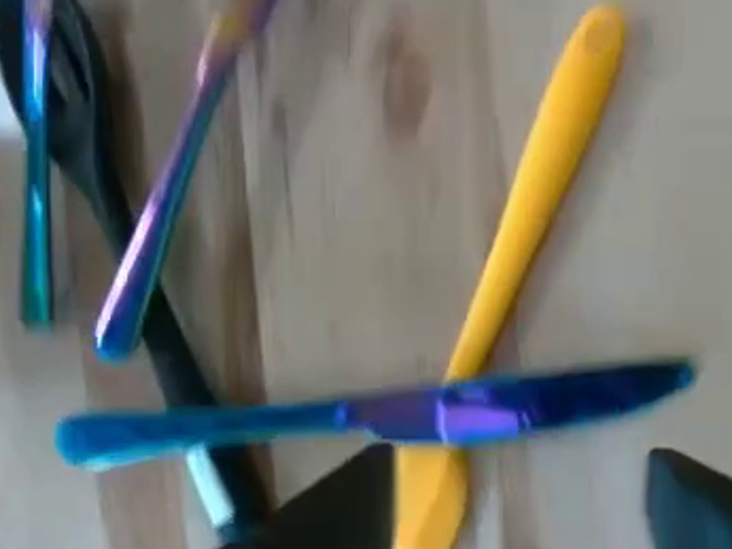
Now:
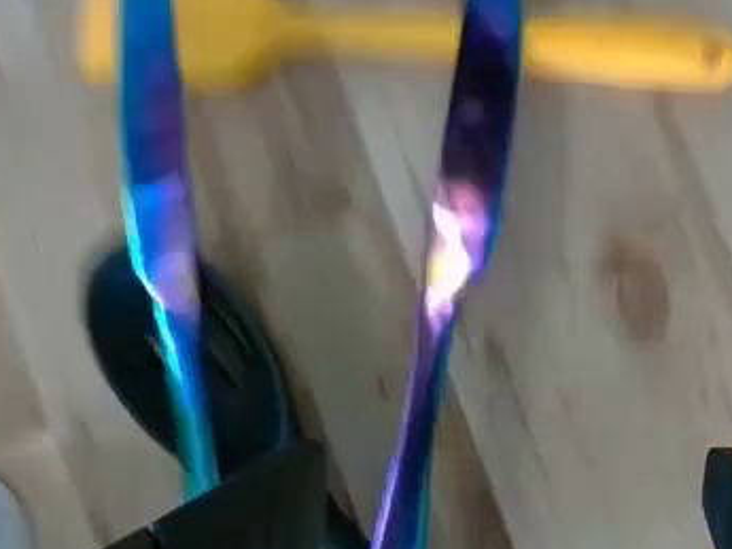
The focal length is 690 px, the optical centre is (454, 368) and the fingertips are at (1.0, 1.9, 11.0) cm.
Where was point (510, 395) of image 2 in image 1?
[281, 158]
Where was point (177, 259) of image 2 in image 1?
out of view
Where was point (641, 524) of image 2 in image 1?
[357, 299]
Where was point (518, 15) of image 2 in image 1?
out of view
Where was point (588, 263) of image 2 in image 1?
[369, 48]
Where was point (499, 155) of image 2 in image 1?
out of view
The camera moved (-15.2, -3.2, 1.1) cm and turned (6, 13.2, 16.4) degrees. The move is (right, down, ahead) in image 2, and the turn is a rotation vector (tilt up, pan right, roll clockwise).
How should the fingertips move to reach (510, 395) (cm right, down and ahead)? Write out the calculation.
Match in image 1: (281, 158)
Lens distortion: small
Without the rotation = (281, 158) rotated by (-6, -13.2, -16.4) degrees = (59, 302)
Disparity in x = 59 − 510 = -451 px
Pixels from centre = 59 − 454 = -395 px
Depth = (focal length × move right − pixels from centre × move ahead) ÷ disparity = (690 × (-15.2) − (-395) × 1.1) ÷ (-451) = (-10488 − (-434.5)) ÷ (-451) = -10053.5 ÷ (-451) = 22.3 cm
Right of the camera = (x − centre x) × depth ÷ focal length = (510 − 454) × 22.3 ÷ 690 = 1.8 cm
Down from the camera = (y − centre y) × depth ÷ focal length = (395 − 368) × 22.3 ÷ 690 = 0.9 cm
Offset = (right, down, depth) − fingertips = (1.8, 0.9, 22.3) − (1.0, 1.9, 11.0) = (0.8, -1.0, 11.3) cm
Is that point where the fingertips would close? no
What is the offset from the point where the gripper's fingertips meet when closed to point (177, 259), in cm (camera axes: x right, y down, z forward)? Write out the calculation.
Match in image 1: out of view, so can't triangulate
Depth ≈ 19.9 cm
Right of the camera = (x − centre x) × depth ÷ focal length = (177 − 454) × 19.9 ÷ 690 = -8.0 cm
Down from the camera = (y − centre y) × depth ÷ focal length = (259 − 368) × 19.9 ÷ 690 = -3.1 cm
Offset = (right, down, depth) − fingertips = (-8.0, -3.1, 19.9) − (1.0, 1.9, 11.0) = (-9.0, -5.0, 8.9) cm
Is that point where the fingertips would close? no
